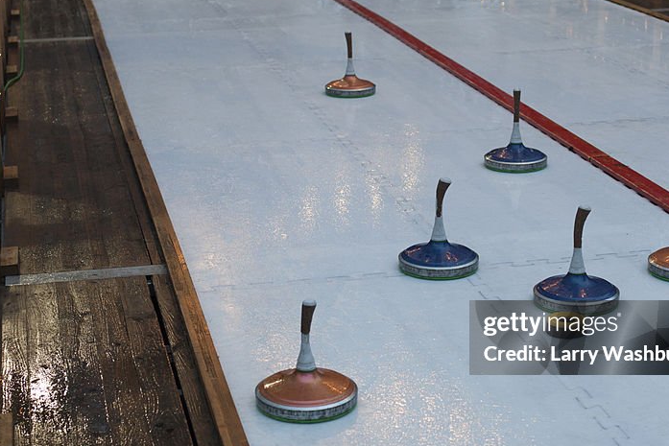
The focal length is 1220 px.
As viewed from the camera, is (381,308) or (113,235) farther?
(113,235)

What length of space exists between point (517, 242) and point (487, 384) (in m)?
1.60

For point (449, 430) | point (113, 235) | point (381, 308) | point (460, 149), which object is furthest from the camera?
point (460, 149)

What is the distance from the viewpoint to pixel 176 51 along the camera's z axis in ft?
36.4

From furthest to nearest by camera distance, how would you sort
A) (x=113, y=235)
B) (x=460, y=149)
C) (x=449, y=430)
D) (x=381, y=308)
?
(x=460, y=149), (x=113, y=235), (x=381, y=308), (x=449, y=430)

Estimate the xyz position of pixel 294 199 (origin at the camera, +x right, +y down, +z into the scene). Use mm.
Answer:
(-230, -131, 6949)

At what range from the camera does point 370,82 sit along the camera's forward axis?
9423 mm

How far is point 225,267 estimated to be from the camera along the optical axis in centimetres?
599

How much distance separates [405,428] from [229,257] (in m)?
1.96

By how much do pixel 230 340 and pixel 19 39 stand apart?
281 inches

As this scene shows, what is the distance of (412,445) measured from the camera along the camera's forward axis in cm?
429

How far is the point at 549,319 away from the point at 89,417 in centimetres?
196

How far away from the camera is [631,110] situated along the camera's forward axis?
8.67 metres

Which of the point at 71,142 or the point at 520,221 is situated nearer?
the point at 520,221

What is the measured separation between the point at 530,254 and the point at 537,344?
3.40 ft

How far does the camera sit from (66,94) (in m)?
9.59

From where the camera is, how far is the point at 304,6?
1335 centimetres

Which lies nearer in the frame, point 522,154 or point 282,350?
point 282,350

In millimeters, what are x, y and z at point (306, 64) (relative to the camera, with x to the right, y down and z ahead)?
(-235, -1343, 10324)

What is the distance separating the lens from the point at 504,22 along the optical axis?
12.1 metres

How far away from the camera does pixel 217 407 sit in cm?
453

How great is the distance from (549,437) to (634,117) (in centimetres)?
463

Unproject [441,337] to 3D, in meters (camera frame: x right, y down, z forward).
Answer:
(0.45, 0.48, 5.13)
